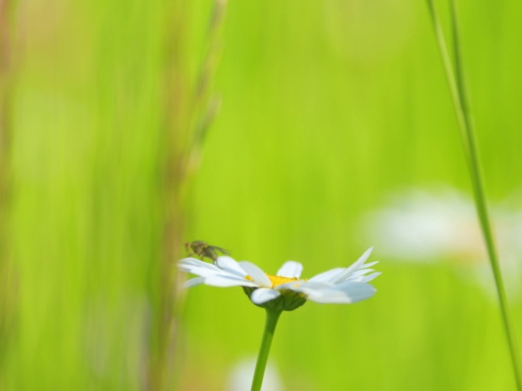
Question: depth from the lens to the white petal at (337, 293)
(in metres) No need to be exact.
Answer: 0.20 metres.

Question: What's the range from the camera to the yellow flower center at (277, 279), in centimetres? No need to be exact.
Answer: 23 centimetres.

